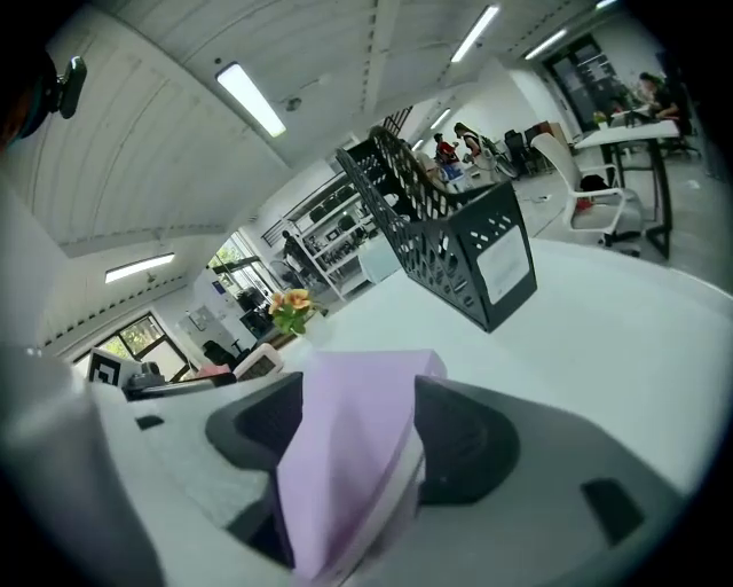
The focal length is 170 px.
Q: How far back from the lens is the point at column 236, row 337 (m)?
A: 3.76 meters.
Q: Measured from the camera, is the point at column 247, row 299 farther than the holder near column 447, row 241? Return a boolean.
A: True
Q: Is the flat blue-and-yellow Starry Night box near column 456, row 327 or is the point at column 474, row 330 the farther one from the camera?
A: I can't see the flat blue-and-yellow Starry Night box here.
